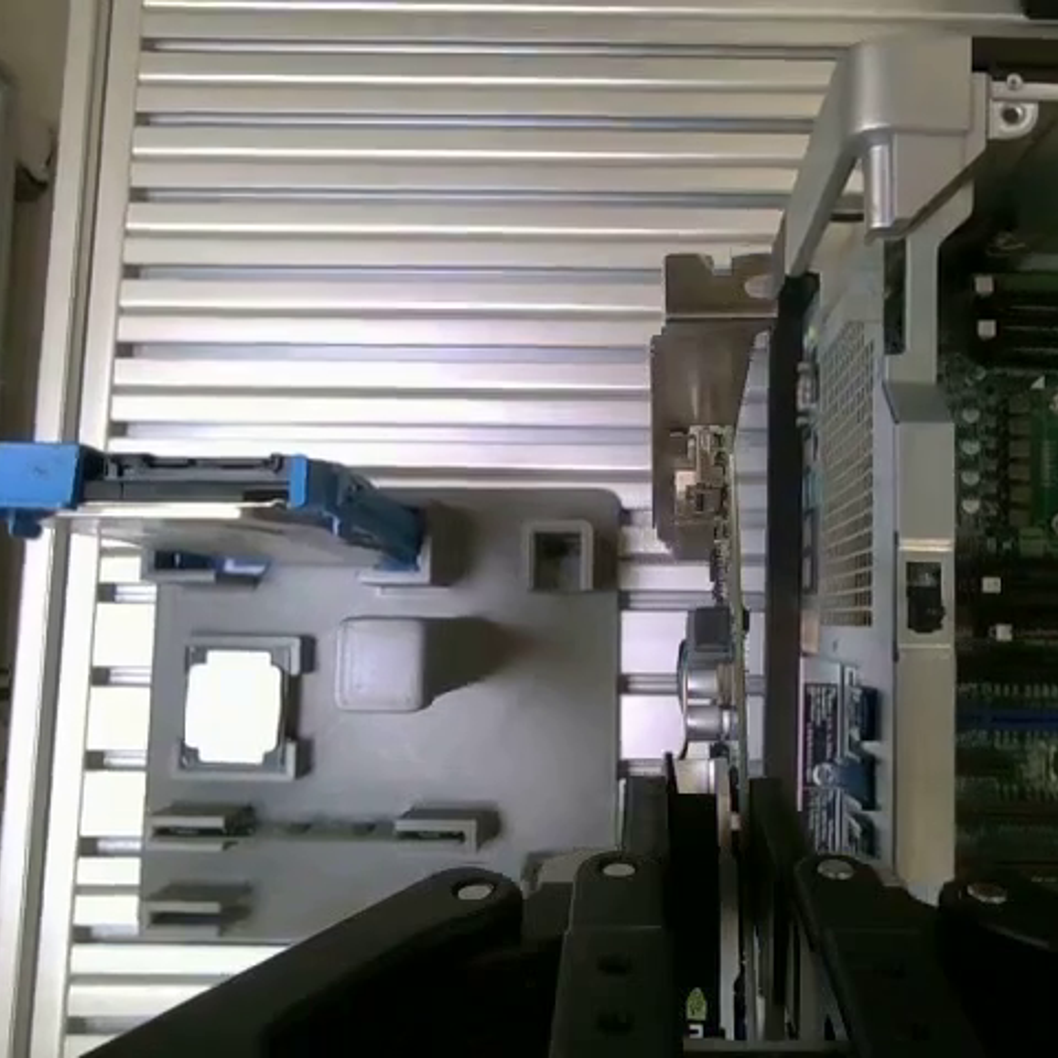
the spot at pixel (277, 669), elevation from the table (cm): 2.0
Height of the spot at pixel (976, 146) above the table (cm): 17.1
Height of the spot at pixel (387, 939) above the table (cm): 32.4
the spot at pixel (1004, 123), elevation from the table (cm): 17.1
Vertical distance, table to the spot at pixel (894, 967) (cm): 33.0
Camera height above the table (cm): 41.7
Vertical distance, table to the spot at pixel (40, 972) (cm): 0.0
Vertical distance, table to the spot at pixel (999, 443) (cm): 2.4
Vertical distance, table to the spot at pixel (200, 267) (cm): 0.0
